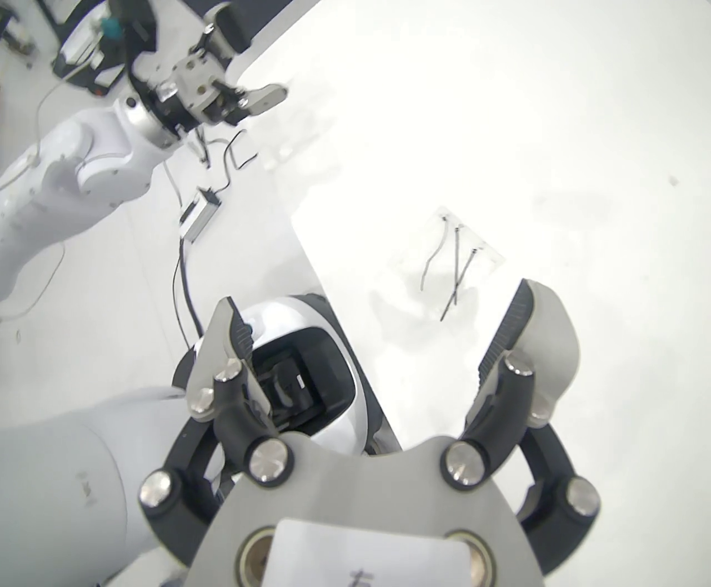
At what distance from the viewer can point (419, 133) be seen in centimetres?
34.9

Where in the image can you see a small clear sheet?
(489, 253)

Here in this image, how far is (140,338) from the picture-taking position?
1492 millimetres

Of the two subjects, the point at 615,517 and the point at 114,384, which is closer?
the point at 615,517

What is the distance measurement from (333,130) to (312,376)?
0.71 metres

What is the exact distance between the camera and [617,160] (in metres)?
0.28

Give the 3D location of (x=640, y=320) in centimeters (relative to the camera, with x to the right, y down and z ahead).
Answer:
(28.3, 4.1, 26.9)

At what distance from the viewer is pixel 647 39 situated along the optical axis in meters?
0.27

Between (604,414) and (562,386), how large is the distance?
0.29m

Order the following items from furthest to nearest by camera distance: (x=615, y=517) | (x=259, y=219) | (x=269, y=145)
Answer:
1. (x=259, y=219)
2. (x=269, y=145)
3. (x=615, y=517)

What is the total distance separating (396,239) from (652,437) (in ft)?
1.15

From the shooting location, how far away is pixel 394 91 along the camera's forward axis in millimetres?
362

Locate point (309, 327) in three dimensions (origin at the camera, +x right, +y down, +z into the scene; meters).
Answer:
(-0.173, 0.138, 0.795)

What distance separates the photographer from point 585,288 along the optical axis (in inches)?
11.27

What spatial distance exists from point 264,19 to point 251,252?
3.967 feet

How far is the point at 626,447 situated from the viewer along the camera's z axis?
10.47 inches

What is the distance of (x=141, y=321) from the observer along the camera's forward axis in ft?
4.91

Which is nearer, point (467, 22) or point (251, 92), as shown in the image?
point (251, 92)
